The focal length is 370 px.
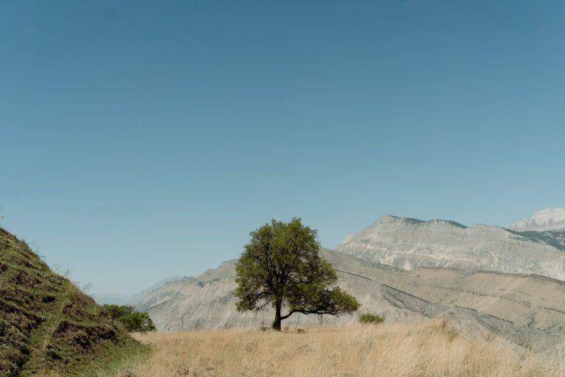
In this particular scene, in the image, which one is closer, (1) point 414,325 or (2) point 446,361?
(2) point 446,361

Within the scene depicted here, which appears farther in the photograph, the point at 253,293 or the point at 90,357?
the point at 253,293

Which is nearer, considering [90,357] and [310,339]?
[90,357]

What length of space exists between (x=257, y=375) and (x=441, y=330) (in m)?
10.4

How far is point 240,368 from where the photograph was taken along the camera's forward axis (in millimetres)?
11562

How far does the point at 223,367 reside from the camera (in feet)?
40.8

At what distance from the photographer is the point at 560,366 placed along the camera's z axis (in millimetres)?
9844

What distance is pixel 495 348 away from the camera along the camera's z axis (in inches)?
485

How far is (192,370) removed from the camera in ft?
39.8

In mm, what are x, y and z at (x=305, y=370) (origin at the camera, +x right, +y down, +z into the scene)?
(593, 4661, 9516)

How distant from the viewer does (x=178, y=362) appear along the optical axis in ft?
47.6

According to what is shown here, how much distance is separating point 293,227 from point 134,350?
972 inches

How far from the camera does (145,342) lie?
21.2 meters

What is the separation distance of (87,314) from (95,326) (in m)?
1.06

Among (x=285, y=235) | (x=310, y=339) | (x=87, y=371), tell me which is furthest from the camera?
(x=285, y=235)

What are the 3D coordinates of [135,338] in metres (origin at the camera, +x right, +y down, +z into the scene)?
(-8.98, 9.16, 22.75)

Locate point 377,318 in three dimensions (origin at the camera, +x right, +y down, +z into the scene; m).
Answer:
(20.10, 27.40, 78.44)

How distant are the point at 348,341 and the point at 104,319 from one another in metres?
12.0

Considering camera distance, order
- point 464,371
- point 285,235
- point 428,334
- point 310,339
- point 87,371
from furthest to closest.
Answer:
point 285,235 → point 310,339 → point 428,334 → point 87,371 → point 464,371

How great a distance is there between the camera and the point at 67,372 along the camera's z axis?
1291 centimetres

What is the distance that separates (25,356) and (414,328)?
15904mm

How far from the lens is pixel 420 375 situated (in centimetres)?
949

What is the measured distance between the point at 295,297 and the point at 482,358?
28532 millimetres
